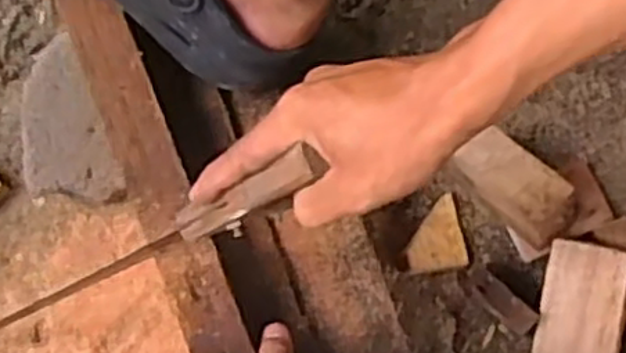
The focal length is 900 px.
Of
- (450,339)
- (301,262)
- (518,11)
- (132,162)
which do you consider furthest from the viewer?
(450,339)

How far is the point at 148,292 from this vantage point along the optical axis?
719 millimetres

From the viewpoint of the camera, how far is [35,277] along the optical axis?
0.730m

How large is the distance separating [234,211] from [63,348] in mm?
305

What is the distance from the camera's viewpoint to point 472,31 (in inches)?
15.79

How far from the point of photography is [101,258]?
0.733m

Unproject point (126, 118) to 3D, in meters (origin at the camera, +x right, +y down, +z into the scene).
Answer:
(-0.116, -0.037, 0.570)

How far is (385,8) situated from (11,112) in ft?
1.073

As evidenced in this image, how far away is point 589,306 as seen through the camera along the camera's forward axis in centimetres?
66.4

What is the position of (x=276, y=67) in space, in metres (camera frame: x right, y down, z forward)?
(-0.024, -0.072, 0.595)

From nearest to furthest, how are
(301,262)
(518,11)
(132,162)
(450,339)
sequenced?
(518,11) → (132,162) → (301,262) → (450,339)

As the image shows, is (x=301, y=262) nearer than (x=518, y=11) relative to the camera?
No

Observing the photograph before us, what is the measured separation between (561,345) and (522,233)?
0.089 meters

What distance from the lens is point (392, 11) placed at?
76.6cm

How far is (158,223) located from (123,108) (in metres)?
0.076

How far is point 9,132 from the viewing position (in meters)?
0.761

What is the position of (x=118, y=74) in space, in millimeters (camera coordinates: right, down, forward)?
(-122, -65, 570)

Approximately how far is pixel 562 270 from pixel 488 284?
0.058 m

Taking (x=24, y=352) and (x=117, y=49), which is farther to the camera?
(x=24, y=352)

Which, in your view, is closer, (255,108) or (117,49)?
(117,49)

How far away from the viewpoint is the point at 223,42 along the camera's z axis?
22.31 inches

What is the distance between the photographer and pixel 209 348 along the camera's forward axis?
55.7cm

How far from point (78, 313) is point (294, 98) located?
361mm
